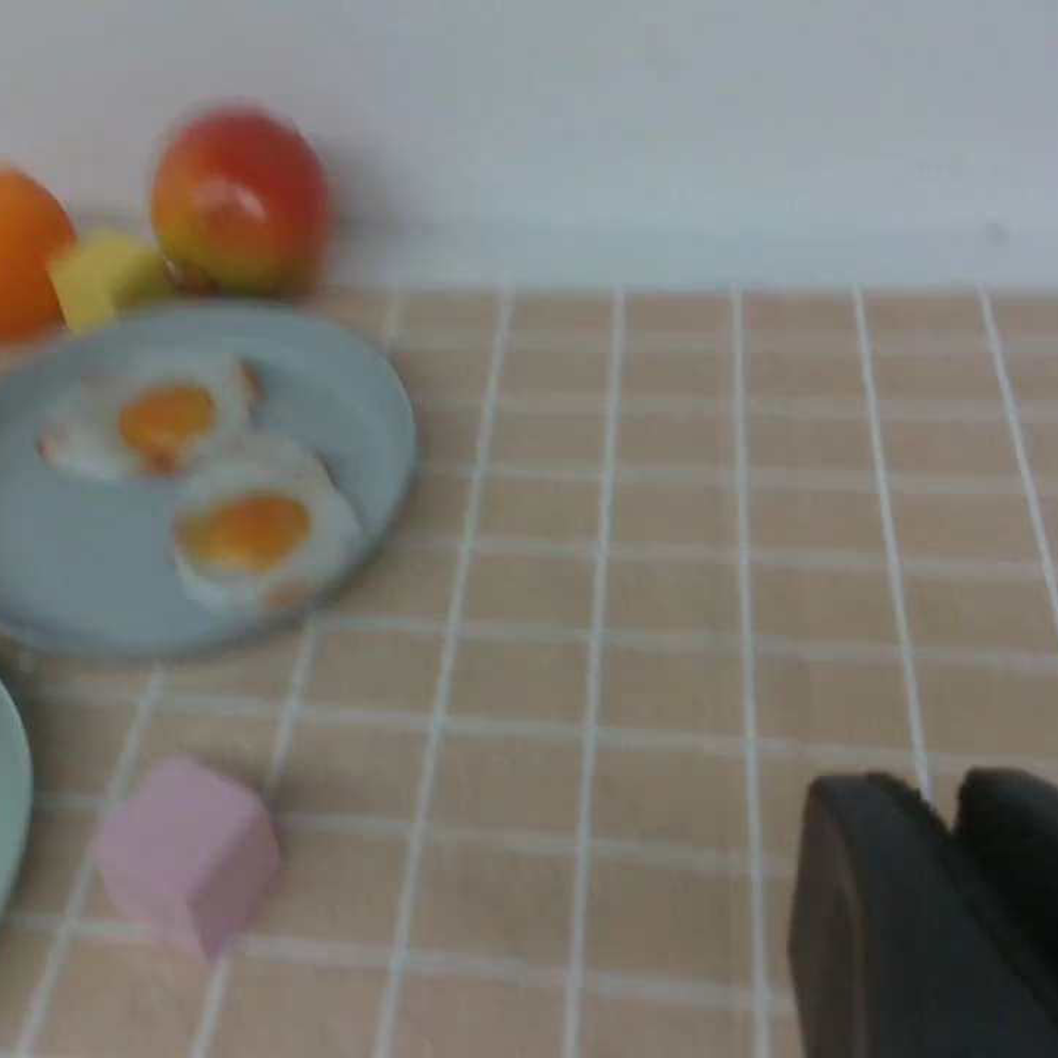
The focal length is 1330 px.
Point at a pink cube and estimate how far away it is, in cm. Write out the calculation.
Pixel: (182, 850)
Edge pixels: (122, 807), (261, 901)
Apparent span = √((261 - 122)² + (901 - 807)²) = 168 px
Physical span ≈ 4.7 cm
Distance = focal length × physical span / apparent span = 1330 × 4.7 / 168 = 37.2 cm
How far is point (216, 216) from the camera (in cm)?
53.6
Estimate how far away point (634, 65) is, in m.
0.542
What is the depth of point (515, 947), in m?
0.363
